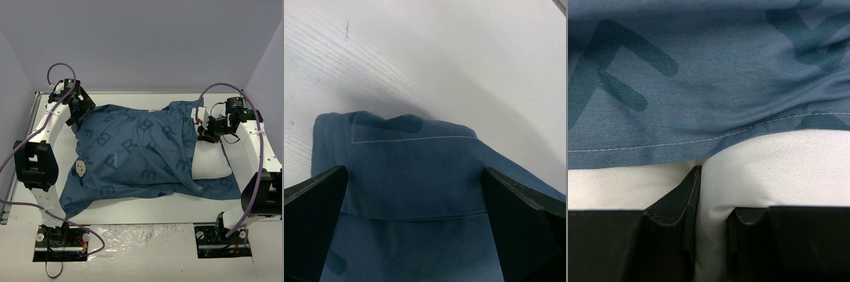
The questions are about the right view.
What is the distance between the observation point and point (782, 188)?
11.0cm

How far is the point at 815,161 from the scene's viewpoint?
116 mm

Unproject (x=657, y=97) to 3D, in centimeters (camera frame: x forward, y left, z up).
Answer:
(12.7, 2.8, 2.4)

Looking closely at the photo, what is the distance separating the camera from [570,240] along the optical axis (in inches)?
1.17

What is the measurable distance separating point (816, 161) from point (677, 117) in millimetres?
78

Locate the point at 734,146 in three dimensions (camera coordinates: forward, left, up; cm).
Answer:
(12.7, -1.4, -0.3)

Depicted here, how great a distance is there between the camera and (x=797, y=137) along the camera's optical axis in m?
0.12

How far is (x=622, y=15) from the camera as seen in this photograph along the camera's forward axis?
0.11 metres

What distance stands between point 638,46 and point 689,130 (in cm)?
5.2

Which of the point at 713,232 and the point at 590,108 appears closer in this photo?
the point at 713,232

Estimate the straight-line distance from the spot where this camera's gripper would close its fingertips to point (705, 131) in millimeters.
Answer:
33

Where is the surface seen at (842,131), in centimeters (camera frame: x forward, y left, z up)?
(12.1, -7.2, 0.5)

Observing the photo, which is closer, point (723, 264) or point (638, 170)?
point (723, 264)

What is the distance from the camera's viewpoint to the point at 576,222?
1.23 inches

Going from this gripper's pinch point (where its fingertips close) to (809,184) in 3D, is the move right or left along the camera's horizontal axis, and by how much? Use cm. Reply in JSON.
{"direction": "right", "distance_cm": 4.8}

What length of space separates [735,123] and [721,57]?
36mm

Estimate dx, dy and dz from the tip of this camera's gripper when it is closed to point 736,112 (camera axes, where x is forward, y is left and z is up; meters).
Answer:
(-0.023, -0.013, 0.036)

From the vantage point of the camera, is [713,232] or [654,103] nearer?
[713,232]

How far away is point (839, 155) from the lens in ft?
0.38

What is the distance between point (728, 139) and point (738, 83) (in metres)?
0.03

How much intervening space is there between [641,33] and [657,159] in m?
0.07

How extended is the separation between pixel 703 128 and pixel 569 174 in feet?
0.28

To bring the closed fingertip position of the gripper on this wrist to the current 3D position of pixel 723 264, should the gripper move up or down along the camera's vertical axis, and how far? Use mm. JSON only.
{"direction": "down", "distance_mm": 28}

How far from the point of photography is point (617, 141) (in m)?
0.13

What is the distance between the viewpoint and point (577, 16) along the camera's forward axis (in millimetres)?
103
